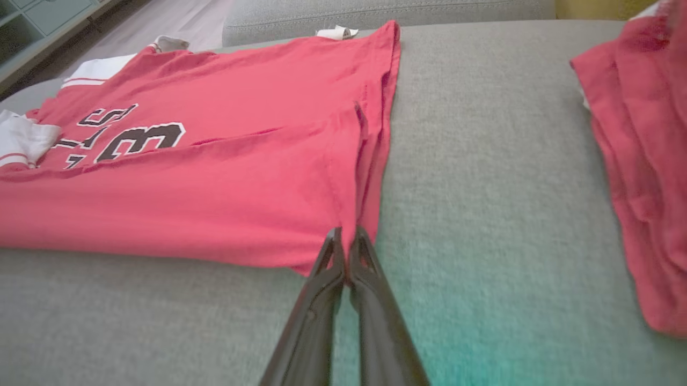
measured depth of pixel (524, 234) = 11.8 centimeters
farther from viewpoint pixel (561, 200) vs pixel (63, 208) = pixel (63, 208)
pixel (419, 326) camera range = 10.7 centimeters
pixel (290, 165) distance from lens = 14.9 centimeters
